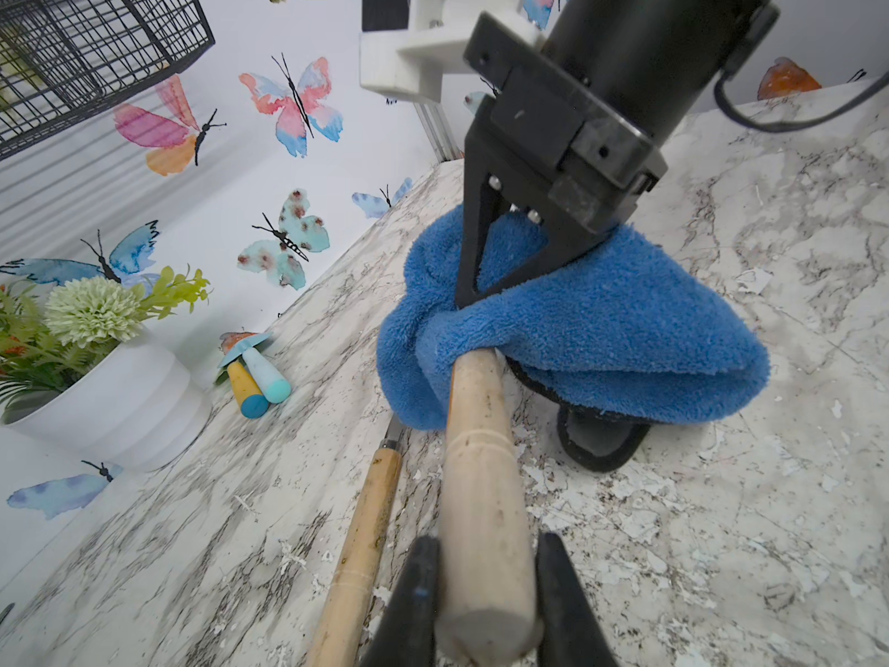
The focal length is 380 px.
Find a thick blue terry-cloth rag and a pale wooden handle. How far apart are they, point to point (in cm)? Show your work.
Thick blue terry-cloth rag: at (615, 329), depth ≈ 14.4 cm
Pale wooden handle: at (489, 626), depth ≈ 6.4 cm
Offset across the image ≈ 7.2 cm
Depth offset = 14.4 - 6.4 = 8.0 cm
Total distance = sqrt(offset across the image^2 + depth offset^2) = sqrt(7.2^2 + 8.0^2) = 10.8 cm
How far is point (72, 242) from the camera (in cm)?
41.0
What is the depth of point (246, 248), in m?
0.54
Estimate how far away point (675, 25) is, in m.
0.10
